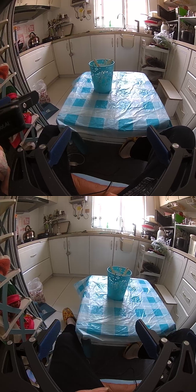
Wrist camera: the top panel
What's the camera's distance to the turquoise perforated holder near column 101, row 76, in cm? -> 42.5 cm.
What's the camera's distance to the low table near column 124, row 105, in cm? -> 41.7 cm.
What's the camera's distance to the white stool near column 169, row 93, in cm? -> 76.4 cm.
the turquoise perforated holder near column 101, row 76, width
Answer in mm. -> I'd put it at 105 mm.
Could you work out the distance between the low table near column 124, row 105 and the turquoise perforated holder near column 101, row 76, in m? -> Estimated: 0.171 m.
